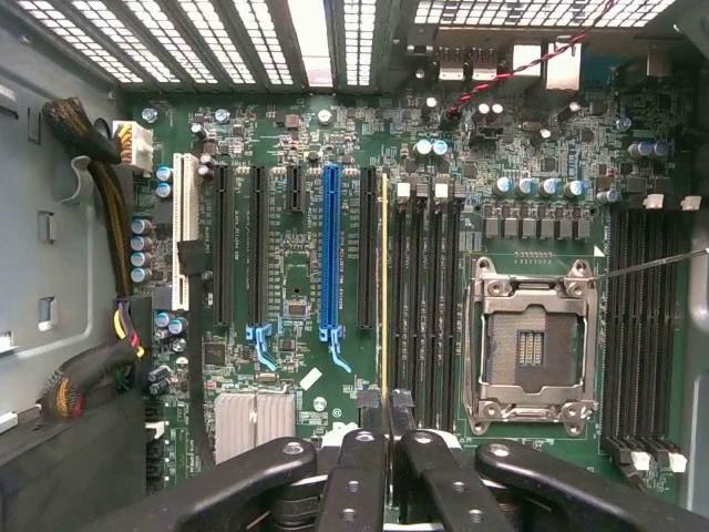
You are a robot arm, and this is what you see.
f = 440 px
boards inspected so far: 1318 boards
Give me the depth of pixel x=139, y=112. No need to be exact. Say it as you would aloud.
twenty-five centimetres
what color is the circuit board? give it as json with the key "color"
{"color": "green"}
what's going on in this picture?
a black gripper is reaching over a motherboard inside an open computer case, with an empty processor socket and several slots in view.
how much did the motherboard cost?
i can't tell what it cost from a photo.
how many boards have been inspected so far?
1318 boards
